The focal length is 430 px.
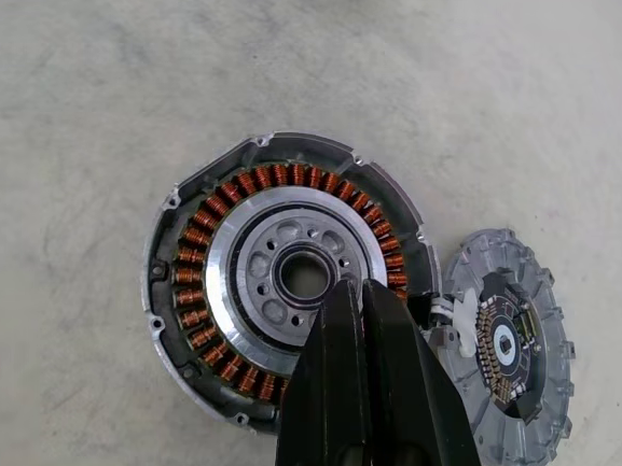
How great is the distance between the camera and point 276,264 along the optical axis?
115mm

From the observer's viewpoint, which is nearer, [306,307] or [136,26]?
[306,307]

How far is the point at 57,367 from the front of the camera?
0.11 metres

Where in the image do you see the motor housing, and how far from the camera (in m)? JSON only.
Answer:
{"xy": [261, 266], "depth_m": 0.115}

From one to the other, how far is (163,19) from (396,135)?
0.10 meters

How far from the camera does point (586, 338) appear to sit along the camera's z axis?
7.76 inches

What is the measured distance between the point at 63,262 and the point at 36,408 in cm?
3.9

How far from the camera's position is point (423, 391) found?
6.4cm

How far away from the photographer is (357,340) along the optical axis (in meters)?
0.07

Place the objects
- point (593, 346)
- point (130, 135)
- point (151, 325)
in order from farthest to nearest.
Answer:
1. point (593, 346)
2. point (130, 135)
3. point (151, 325)

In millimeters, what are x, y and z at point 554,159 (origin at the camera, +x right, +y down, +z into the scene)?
(132, -40, 228)

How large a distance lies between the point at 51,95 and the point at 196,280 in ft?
0.25

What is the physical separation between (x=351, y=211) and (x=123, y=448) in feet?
0.30

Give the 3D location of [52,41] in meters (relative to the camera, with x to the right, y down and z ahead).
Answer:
(-0.084, -0.063, 0.137)

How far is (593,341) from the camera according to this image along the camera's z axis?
0.651 ft

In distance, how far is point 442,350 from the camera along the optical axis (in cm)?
13.8

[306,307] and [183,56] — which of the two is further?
[183,56]

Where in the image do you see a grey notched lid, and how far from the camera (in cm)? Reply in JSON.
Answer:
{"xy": [505, 350], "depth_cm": 16.1}

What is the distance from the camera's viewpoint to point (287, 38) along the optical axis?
177mm
